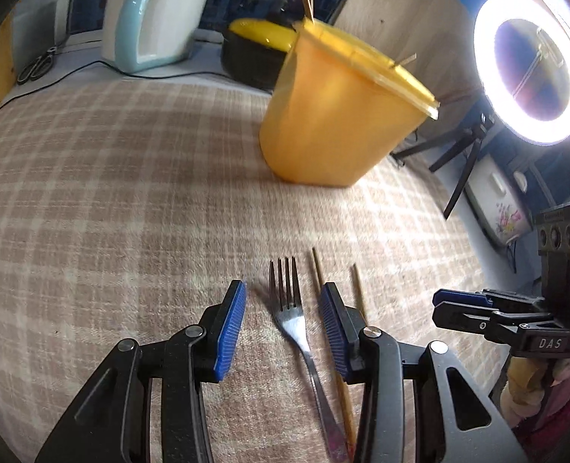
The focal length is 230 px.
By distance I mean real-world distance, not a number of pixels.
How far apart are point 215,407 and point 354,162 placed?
23.4cm

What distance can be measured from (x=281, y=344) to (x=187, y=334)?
0.302 ft

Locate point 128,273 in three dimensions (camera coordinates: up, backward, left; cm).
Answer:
(-2.8, -12.8, 10.4)

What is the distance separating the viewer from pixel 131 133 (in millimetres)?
179

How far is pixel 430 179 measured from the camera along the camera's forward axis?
0.412 m

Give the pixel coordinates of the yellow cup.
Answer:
(337, 118)

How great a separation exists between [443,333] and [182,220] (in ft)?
1.019

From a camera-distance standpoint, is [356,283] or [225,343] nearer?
[225,343]

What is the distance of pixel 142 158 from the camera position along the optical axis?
17.2 cm

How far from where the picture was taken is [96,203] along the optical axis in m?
0.136

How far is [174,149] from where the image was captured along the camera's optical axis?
190 mm

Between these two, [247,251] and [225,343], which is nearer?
[225,343]

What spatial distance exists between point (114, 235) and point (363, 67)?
0.663ft

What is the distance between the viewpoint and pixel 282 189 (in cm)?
21.9

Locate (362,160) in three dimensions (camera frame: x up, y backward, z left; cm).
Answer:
(7.0, -21.2, -7.7)

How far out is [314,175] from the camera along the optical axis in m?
0.224

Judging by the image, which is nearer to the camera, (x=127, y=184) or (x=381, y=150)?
(x=127, y=184)

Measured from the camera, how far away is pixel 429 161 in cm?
46.8

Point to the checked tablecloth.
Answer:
[111, 216]
